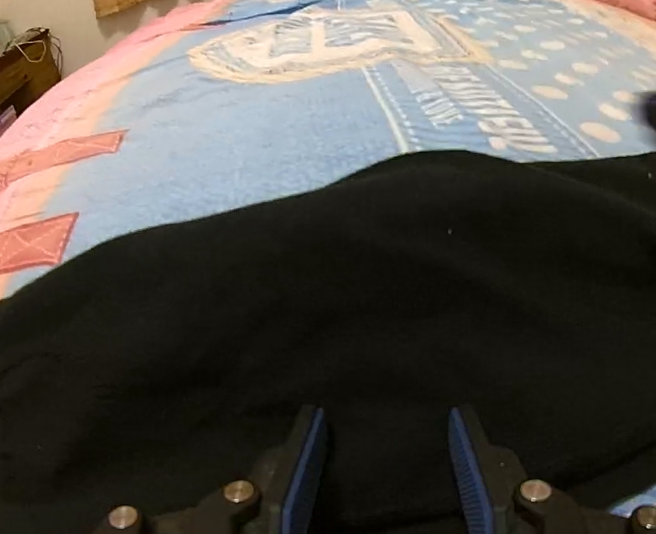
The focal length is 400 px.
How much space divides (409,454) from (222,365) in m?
0.064

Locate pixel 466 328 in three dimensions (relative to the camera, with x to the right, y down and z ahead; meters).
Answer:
(0.044, 0.019, 0.121)

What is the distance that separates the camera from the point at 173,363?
11.9 centimetres

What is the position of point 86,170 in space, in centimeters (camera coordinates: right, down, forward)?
(-19.2, -8.0, 26.6)

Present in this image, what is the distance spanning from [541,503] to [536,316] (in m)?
0.073

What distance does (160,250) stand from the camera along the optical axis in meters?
0.139

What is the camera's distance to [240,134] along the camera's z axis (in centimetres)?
26.2

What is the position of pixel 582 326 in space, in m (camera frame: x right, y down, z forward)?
(0.089, 0.019, 0.118)

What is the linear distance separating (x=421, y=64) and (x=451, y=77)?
0.141 ft

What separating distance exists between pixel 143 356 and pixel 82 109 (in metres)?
0.370

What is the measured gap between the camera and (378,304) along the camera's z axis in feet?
0.412

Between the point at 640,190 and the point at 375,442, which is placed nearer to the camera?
the point at 375,442

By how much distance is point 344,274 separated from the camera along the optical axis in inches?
5.02

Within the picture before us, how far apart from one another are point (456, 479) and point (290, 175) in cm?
17.4

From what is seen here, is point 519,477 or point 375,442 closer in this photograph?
point 519,477

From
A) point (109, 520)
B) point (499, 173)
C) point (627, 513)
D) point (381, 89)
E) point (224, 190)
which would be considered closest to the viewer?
point (109, 520)

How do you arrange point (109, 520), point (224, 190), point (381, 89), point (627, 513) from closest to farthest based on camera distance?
point (109, 520), point (627, 513), point (224, 190), point (381, 89)

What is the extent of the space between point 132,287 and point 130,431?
0.050 meters

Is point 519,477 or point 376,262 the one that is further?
point 376,262

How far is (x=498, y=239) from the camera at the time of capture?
131 mm

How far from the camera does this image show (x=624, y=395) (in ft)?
0.336

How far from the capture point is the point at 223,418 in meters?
0.117

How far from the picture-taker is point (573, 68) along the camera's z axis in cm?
32.1
